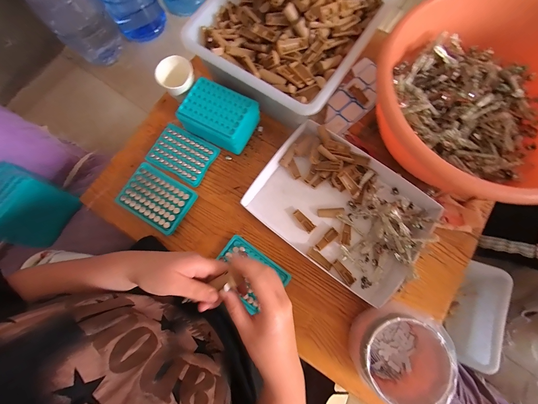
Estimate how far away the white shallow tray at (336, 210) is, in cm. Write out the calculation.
Endpoints: (265, 166), (413, 276)
True span ≈ 34.1 cm
Apparent span = sqrt((413 - 265)^2 + (276 - 166)^2) = 184 px
Focal length ≈ 230 px
Depth = focal length * true span / apparent span = 230 * 34.1 / 184 = 42.6 cm
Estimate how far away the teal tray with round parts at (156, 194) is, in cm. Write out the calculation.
Endpoints: (128, 180), (184, 216)
True span ≈ 13.1 cm
Apparent span = sqrt((184 - 128)^2 + (216 - 180)^2) = 67 px
Depth = focal length * true span / apparent span = 230 * 13.1 / 67 = 45.0 cm
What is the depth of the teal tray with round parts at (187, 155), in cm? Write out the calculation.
Endpoints: (156, 140), (208, 168)
True span ≈ 12.2 cm
Apparent span = sqrt((208 - 156)^2 + (168 - 140)^2) = 59 px
Depth = focal length * true span / apparent span = 230 * 12.2 / 59 = 47.6 cm
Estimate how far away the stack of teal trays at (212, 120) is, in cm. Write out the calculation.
Endpoints: (184, 97), (253, 132)
True span ≈ 15.4 cm
Apparent span = sqrt((253 - 184)^2 + (132 - 97)^2) = 77 px
Depth = focal length * true span / apparent span = 230 * 15.4 / 77 = 46.0 cm
